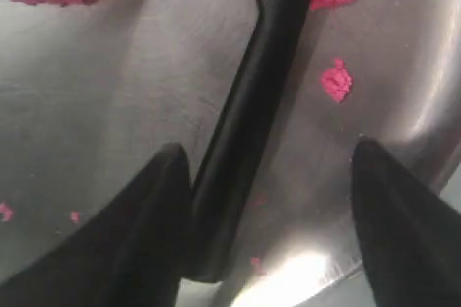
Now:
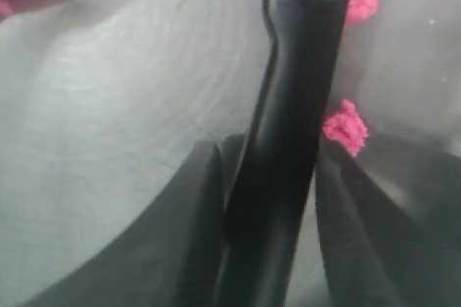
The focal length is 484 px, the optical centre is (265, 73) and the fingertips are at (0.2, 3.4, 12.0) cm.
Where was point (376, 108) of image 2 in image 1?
[358, 64]
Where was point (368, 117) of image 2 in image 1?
[352, 70]
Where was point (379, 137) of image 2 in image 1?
[360, 84]
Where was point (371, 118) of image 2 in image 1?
[355, 71]
